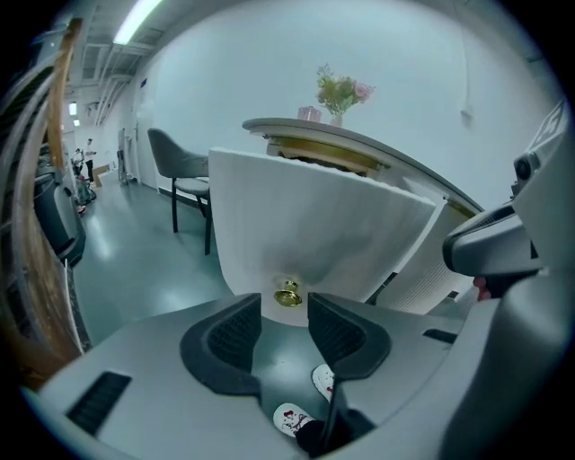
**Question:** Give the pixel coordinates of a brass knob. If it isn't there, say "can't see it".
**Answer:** column 287, row 295

